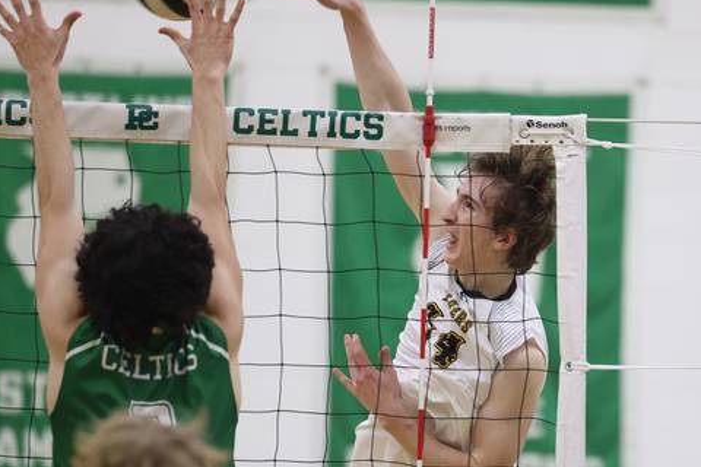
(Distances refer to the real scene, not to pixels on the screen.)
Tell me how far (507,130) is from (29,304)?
728 cm

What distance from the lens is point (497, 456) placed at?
344 inches

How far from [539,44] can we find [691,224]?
4.05 ft

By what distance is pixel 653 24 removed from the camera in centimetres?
1609

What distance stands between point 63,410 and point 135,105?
7.42 ft

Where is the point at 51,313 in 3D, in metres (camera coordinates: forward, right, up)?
(6.67, -0.65, -0.17)

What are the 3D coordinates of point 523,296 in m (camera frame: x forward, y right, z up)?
(9.18, 0.52, -0.19)

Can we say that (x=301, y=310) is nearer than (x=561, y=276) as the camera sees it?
No

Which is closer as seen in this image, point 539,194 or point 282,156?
point 539,194

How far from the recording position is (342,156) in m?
15.2

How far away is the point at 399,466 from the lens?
29.2 ft

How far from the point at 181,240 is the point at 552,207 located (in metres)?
2.85

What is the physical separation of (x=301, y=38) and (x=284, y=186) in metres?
0.78

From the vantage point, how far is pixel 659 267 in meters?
15.9

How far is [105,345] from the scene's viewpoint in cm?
660

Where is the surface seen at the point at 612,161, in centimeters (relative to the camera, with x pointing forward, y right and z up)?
(1570, 136, 37)

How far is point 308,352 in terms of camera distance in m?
15.6

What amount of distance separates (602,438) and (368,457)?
6235 mm

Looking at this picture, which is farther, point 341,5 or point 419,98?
point 419,98

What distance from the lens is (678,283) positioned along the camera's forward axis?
51.9ft

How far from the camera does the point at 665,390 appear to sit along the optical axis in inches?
619
